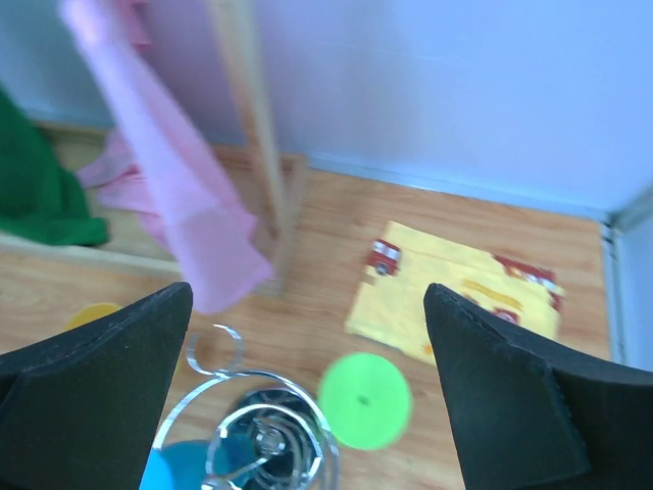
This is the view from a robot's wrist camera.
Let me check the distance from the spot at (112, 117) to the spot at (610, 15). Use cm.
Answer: around 76.5 centimetres
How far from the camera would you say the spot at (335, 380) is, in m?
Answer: around 0.335 metres
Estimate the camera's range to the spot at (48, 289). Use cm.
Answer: around 62.3 centimetres
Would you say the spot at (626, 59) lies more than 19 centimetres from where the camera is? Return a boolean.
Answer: true
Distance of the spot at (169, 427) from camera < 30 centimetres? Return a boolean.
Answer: false
